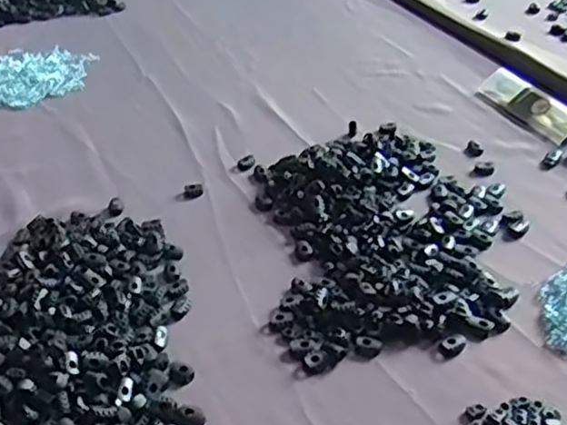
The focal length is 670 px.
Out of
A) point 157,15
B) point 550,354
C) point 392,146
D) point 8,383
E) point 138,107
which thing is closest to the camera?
point 8,383

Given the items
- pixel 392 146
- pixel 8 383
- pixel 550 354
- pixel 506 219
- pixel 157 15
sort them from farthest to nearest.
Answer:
pixel 157 15 > pixel 392 146 > pixel 506 219 > pixel 550 354 > pixel 8 383

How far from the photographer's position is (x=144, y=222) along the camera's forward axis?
0.73 metres

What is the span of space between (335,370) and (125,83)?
0.61 metres

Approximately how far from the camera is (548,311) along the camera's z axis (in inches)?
24.97

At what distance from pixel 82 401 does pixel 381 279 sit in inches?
11.59

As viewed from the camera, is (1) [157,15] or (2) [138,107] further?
(1) [157,15]

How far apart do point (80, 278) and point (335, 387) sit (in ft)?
0.85

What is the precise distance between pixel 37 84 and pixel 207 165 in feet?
1.14

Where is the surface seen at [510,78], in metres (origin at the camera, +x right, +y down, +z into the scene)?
(0.310, -0.184, 0.951)

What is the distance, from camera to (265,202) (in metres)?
0.76

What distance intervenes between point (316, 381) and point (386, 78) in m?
0.57

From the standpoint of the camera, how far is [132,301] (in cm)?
62.9

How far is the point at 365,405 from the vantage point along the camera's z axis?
556 mm

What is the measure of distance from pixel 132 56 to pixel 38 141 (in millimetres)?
265

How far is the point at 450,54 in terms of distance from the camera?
3.487 feet

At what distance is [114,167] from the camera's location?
829 mm

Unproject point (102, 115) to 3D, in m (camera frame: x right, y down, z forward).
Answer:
(-0.254, -0.136, 0.927)

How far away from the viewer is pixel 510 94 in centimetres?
93.9

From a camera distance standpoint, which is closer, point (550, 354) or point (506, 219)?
point (550, 354)

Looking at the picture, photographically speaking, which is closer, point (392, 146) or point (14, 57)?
point (392, 146)

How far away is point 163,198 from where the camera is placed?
775 mm

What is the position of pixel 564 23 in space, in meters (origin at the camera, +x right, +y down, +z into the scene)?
(0.438, -0.297, 1.090)
